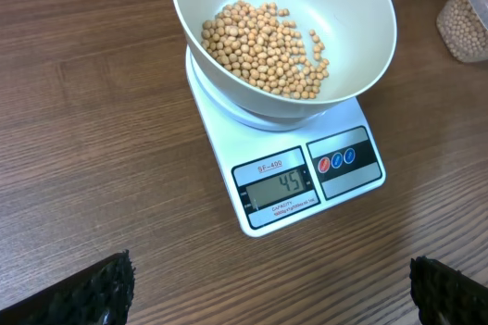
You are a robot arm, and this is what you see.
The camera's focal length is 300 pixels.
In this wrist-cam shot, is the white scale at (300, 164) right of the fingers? yep
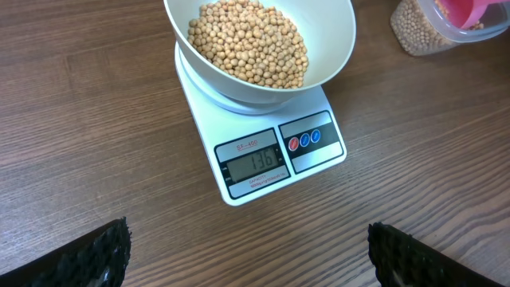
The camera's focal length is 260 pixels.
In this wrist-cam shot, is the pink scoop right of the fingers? yep
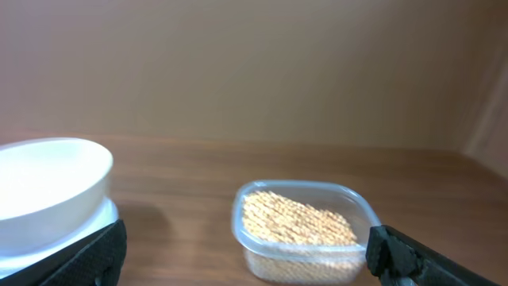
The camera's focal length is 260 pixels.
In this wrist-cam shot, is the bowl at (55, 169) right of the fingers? nope
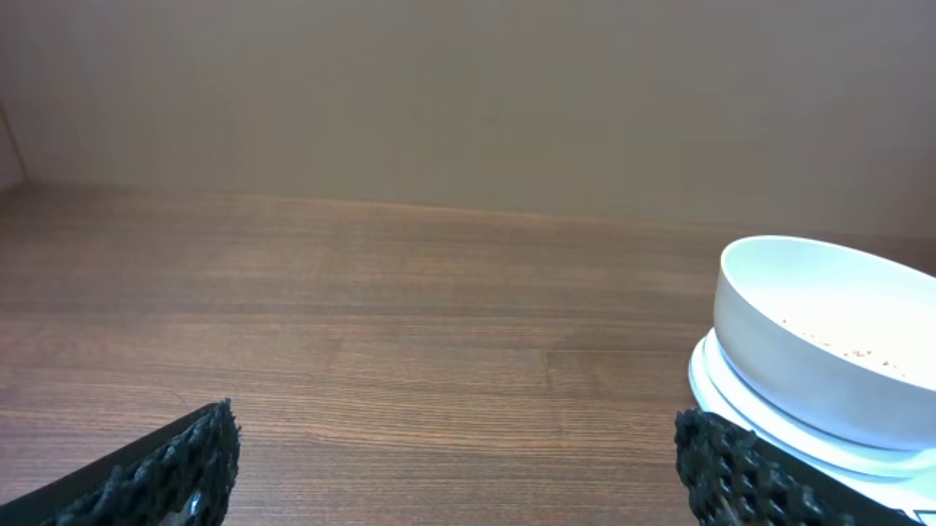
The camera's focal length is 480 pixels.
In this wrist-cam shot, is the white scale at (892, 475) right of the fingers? yep
